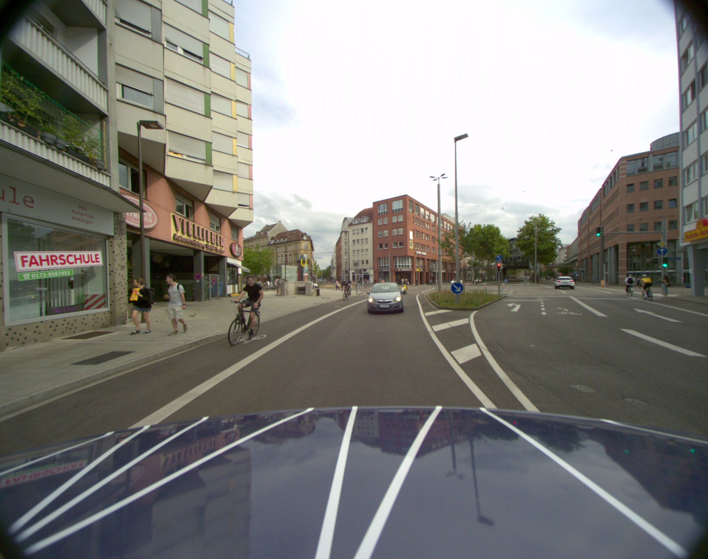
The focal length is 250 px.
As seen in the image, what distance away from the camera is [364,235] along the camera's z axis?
68.6m

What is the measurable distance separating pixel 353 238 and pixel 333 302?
52550 millimetres

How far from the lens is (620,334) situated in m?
7.23

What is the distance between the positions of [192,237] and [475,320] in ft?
54.3

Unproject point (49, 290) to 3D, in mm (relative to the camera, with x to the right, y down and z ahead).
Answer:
(-8530, 240, 6936)

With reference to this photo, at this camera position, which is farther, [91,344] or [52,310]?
[52,310]

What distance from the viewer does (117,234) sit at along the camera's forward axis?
821 cm

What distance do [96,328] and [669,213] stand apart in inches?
2445

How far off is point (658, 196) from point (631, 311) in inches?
1658

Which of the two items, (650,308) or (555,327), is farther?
(650,308)

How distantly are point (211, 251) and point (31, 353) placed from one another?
42.2 ft

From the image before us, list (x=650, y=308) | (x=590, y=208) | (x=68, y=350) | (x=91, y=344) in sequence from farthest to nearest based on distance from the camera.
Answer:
(x=590, y=208) → (x=650, y=308) → (x=91, y=344) → (x=68, y=350)

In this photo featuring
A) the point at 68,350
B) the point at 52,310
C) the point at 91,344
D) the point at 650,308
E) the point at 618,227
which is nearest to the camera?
the point at 68,350

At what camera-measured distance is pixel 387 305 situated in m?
11.8

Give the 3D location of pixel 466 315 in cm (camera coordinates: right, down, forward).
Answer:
(504, 153, 1126)

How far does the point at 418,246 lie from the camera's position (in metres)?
65.8

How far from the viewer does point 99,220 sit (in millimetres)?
7554

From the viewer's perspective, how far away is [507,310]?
12.7 metres

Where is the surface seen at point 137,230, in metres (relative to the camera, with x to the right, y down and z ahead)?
(-9.45, -2.24, 10.80)

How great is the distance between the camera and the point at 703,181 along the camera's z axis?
1623 centimetres

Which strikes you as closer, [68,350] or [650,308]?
[68,350]

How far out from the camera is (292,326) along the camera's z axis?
9.74 meters

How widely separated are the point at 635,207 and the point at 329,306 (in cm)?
5155
